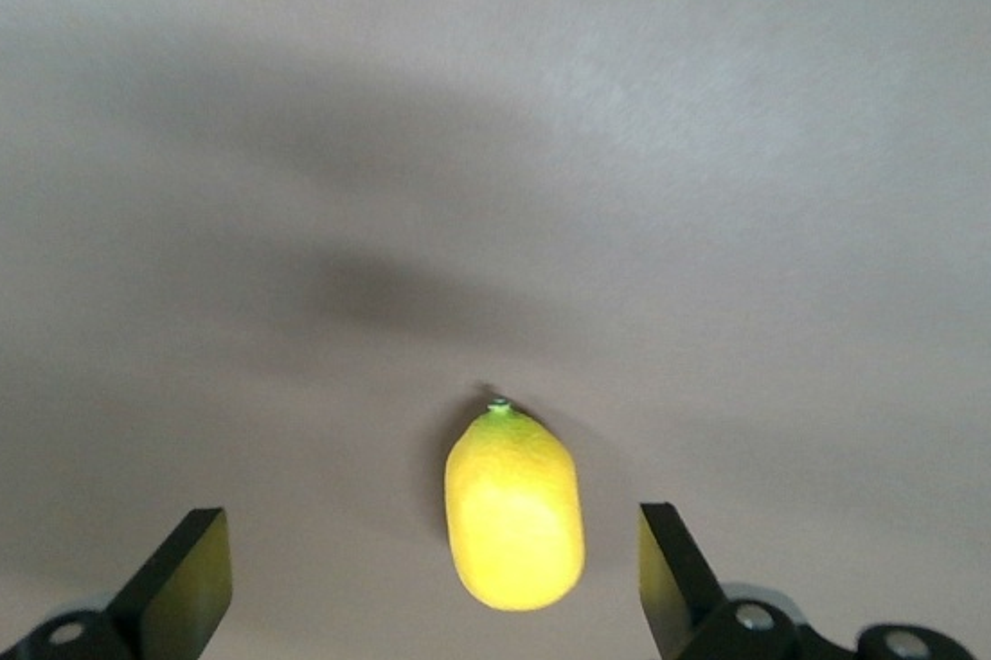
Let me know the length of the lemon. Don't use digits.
nine centimetres
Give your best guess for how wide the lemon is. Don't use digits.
six centimetres
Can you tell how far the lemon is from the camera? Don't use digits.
twenty-seven centimetres
